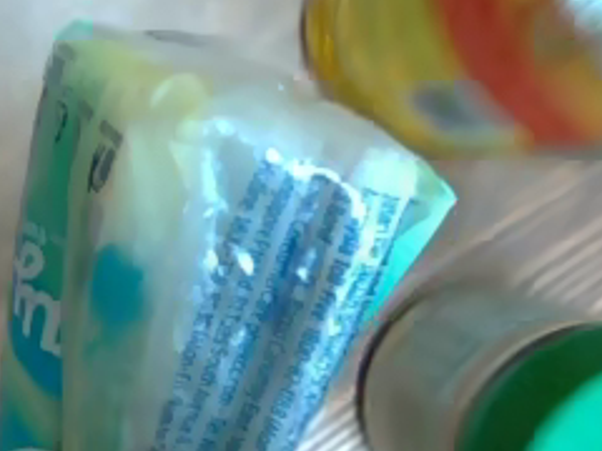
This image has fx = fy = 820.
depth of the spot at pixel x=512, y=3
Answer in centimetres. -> Approximately 14.2 cm.
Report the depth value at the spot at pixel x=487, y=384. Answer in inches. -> Approximately 7.5 in.
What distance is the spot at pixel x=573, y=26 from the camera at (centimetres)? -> Approximately 13.1 cm.
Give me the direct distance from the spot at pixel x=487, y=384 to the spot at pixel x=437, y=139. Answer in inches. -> Approximately 2.3 in.
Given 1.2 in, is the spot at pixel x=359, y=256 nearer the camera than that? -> No.
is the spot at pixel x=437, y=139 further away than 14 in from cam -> No.
